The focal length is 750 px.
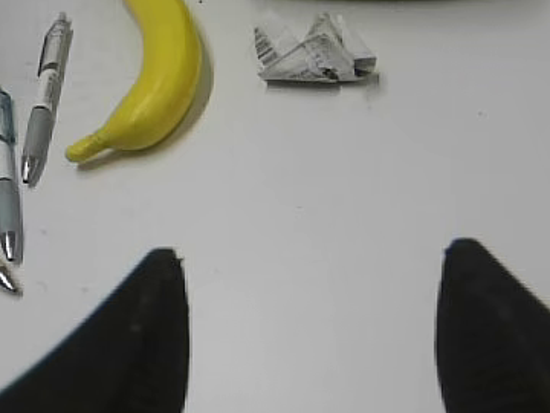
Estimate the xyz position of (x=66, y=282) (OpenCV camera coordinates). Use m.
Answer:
(-0.109, 0.039, 0.408)

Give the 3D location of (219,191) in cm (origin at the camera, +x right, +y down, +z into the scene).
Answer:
(-3.1, -0.8, 42.6)

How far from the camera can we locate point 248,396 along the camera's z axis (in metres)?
0.358

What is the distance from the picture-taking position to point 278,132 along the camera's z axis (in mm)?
445

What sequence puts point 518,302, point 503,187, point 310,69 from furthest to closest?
point 310,69 > point 503,187 > point 518,302

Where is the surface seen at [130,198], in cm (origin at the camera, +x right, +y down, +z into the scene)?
(-8.2, -0.5, 43.3)

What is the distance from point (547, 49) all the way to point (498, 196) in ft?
0.385

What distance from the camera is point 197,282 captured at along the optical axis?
15.57 inches

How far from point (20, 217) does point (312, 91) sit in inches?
7.25

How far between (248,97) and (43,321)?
0.174 metres

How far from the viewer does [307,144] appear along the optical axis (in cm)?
43.5

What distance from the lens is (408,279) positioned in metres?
0.377

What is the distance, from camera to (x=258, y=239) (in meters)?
0.404

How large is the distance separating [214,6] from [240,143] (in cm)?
12.9

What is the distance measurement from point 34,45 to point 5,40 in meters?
0.023

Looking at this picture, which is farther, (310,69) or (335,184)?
(310,69)

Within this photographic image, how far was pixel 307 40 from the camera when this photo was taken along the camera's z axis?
1.543 feet

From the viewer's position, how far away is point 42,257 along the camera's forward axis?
41.9 centimetres

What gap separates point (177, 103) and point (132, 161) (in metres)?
0.044

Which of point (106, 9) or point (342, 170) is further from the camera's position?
point (106, 9)

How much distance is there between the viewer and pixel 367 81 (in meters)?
0.457

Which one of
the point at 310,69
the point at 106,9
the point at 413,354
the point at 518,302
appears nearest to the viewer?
the point at 518,302
